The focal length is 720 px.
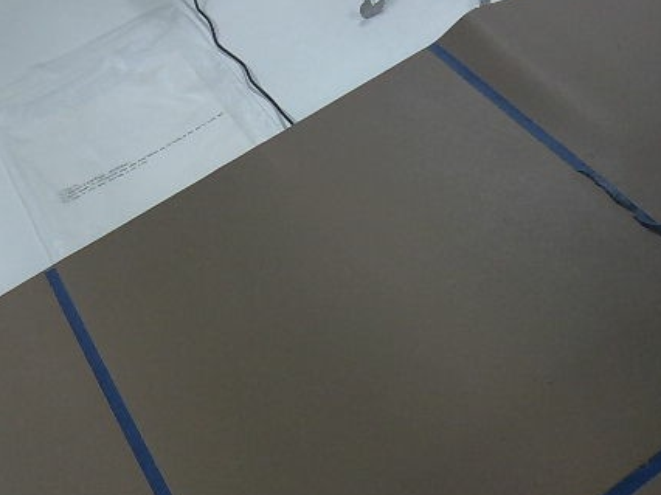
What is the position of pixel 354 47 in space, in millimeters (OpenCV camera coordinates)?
(28, -235, 863)

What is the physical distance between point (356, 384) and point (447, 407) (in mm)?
66

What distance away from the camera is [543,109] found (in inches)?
24.67

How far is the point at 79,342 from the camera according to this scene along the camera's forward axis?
56.3 cm

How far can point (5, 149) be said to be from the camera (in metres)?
0.849

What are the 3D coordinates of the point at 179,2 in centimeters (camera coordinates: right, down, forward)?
(-19.8, -32.0, 95.9)

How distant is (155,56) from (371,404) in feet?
1.923

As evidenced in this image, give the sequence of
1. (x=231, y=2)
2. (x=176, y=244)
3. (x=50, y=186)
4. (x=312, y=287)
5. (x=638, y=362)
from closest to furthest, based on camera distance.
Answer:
(x=638, y=362)
(x=312, y=287)
(x=176, y=244)
(x=50, y=186)
(x=231, y=2)

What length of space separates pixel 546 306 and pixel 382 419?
0.145m

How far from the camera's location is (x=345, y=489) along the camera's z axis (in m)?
0.470

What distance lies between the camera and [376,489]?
1.533ft

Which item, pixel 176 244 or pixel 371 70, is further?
pixel 371 70

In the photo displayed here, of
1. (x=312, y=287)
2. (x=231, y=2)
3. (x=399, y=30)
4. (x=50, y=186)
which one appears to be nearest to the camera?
(x=312, y=287)

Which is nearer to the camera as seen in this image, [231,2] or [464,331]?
[464,331]

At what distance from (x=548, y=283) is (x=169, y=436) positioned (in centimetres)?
29.7

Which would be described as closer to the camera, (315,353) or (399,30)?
(315,353)

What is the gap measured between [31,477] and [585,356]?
400 millimetres

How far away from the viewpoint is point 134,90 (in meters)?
0.876

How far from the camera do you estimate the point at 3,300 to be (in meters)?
0.596

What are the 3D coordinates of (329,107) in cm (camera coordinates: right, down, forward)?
(-0.1, -12.7, 66.5)

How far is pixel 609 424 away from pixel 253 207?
12.72 inches

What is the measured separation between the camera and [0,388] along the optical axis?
54.9cm

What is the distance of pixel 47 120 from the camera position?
868 mm
